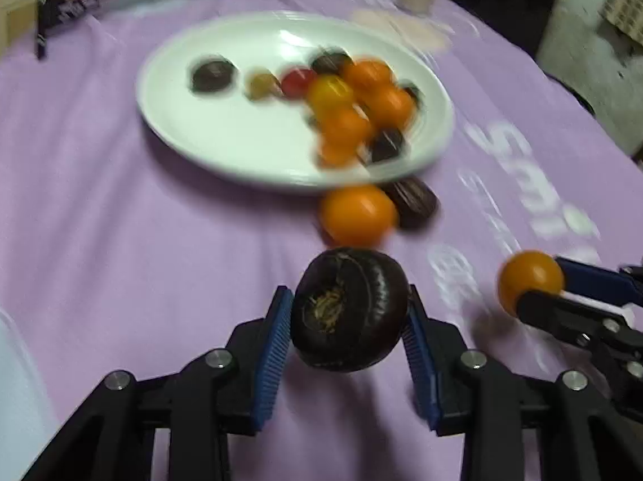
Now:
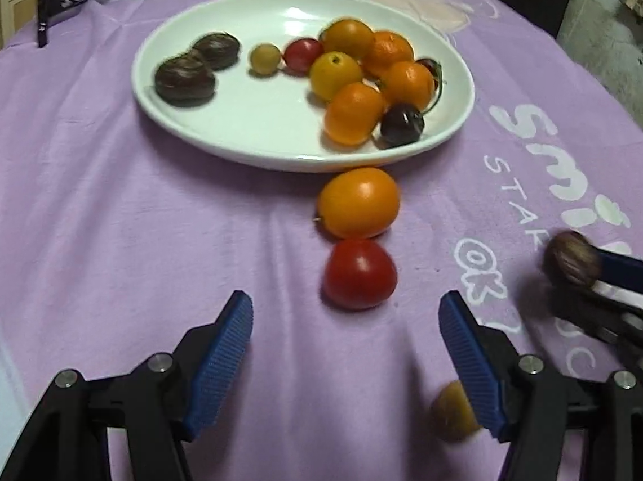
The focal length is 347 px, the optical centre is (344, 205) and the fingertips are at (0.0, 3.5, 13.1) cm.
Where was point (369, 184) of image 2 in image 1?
[368, 199]
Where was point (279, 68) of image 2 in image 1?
[271, 91]
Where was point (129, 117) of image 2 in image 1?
[133, 134]
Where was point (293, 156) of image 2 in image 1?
[288, 175]
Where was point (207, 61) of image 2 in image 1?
[205, 83]
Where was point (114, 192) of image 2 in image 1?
[122, 205]
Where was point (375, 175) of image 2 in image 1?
[370, 191]
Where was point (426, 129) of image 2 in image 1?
[407, 149]
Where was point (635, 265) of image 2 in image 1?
[601, 274]
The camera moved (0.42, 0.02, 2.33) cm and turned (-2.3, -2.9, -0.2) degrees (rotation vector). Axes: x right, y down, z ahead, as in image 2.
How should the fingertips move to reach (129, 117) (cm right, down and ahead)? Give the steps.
Same point in image 1: (133, 134)
Lens distortion: too large to triangulate
Depth by eye ≈ 19.7 cm
Right of the camera ≈ -14.6 cm
Down from the camera ≈ -6.0 cm
From the fingertips = (right, down, depth) - fingertips = (-14.6, -6.0, 19.7) - (0.0, 3.5, 13.1) = (-14.6, -9.5, 6.6) cm
Between the fingers? no
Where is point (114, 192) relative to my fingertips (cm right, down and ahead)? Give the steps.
Same point in image 1: (122, 205)
Lens distortion: too large to triangulate
Depth by eye ≈ 16.7 cm
Right of the camera ≈ -13.2 cm
Down from the camera ≈ -0.8 cm
From the fingertips = (right, down, depth) - fingertips = (-13.2, -0.8, 16.7) - (0.0, 3.5, 13.1) = (-13.2, -4.3, 3.6) cm
Between the fingers? no
